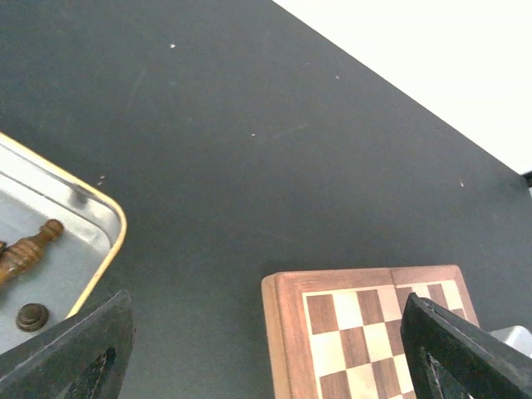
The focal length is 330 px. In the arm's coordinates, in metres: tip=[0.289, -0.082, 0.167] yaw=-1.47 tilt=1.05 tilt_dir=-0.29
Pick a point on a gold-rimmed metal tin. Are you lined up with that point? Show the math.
Gold-rimmed metal tin: at (107, 211)
Where the gripper would land if it went straight down: (138, 344)
Error right in the picture ≈ -0.041 m
Error up in the picture ≈ 0.071 m
Picture right, in the arm's axes = (cos(yaw), sin(yaw)) = (cos(-1.47), sin(-1.47)) = (0.101, -0.995)
Picture up, in the arm's axes = (-sin(yaw), cos(yaw)) = (0.995, 0.101)
Move = error right × picture right + error up × picture up = -0.041 × (0.101, -0.995) + 0.071 × (0.995, 0.101) = (0.067, 0.048) m
Goal = tip + move = (0.289, -0.082) + (0.067, 0.048) = (0.356, -0.034) m
Length of the move = √(0.067² + 0.048²) = 0.082 m
Lined up (within 0.02 m)? 0.082 ≥ 0.02, so no
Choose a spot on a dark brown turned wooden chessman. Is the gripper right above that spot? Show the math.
Dark brown turned wooden chessman: at (28, 249)
Where the gripper would land if it went straight down: (138, 344)
Error right in the picture ≈ -0.075 m
Error up in the picture ≈ 0.046 m
Picture right, in the arm's axes = (cos(yaw), sin(yaw)) = (cos(-1.47), sin(-1.47)) = (0.101, -0.995)
Picture up, in the arm's axes = (-sin(yaw), cos(yaw)) = (0.995, 0.101)
Move = error right × picture right + error up × picture up = -0.075 × (0.101, -0.995) + 0.046 × (0.995, 0.101) = (0.038, 0.079) m
Goal = tip + move = (0.289, -0.082) + (0.038, 0.079) = (0.327, -0.003) m
Length of the move = √(0.038² + 0.079²) = 0.088 m
Lined up (within 0.02 m)? 0.088 ≥ 0.02, so no
